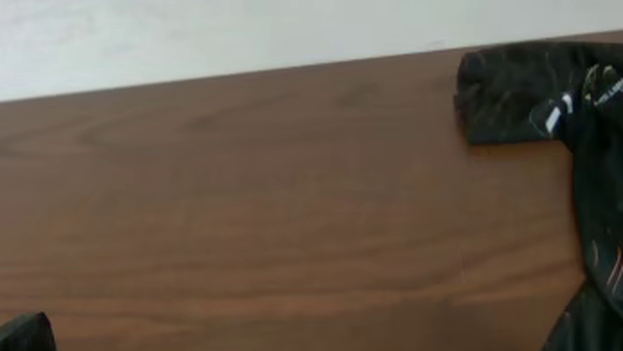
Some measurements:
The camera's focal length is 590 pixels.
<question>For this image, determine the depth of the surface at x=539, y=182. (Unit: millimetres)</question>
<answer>394 mm</answer>
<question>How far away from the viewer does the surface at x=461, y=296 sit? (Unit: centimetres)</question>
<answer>32.2 cm</answer>
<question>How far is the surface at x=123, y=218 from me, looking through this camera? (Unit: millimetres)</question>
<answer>427 mm</answer>
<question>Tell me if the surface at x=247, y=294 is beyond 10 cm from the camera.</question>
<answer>yes</answer>
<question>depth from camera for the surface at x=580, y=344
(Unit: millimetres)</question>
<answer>273 mm</answer>
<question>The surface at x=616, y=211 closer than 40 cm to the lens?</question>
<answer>yes</answer>
